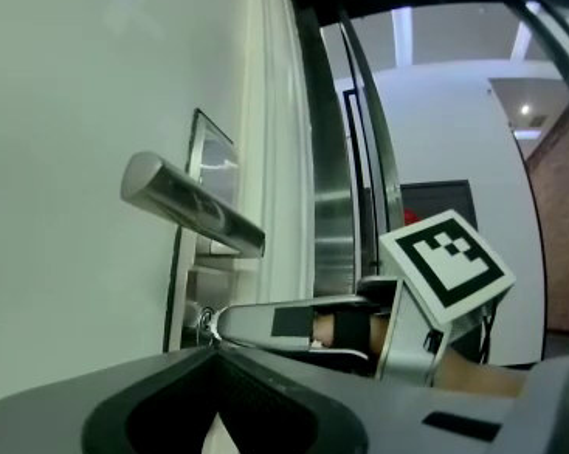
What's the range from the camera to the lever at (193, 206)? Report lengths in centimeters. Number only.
9.9
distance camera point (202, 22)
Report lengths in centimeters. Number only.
22.6
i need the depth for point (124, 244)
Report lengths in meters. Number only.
0.123
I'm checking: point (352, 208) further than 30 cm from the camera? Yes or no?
Yes
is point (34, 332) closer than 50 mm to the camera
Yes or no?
No
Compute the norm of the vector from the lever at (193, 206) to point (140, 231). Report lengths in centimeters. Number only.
6.8
